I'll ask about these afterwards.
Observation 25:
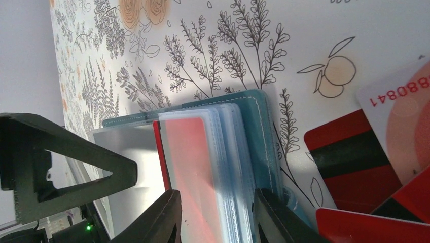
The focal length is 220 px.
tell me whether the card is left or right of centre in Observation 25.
right
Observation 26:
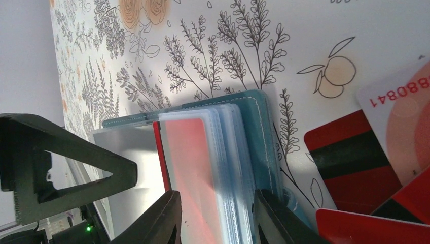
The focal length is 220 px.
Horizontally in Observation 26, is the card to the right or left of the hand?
right
